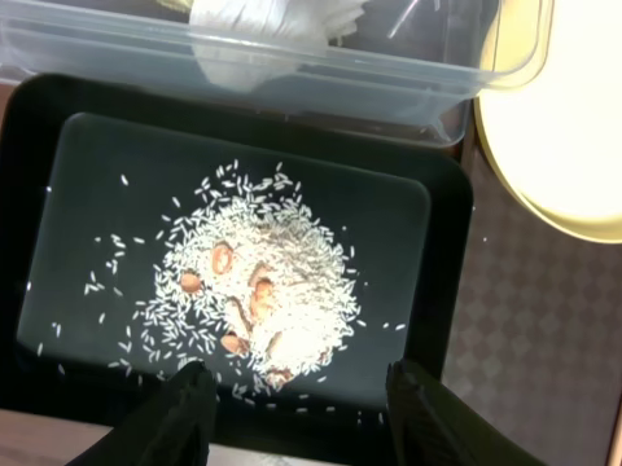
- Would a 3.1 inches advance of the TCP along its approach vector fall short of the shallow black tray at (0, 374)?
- Yes.
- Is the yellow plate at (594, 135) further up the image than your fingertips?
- Yes.
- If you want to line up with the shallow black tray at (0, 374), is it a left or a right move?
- Left.
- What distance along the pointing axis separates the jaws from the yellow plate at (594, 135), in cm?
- 22 centimetres.
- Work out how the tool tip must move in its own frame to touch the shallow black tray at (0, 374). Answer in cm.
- Left: 18 centimetres; down: 11 centimetres; forward: 12 centimetres.
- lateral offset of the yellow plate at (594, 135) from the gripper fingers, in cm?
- Right: 21 centimetres.
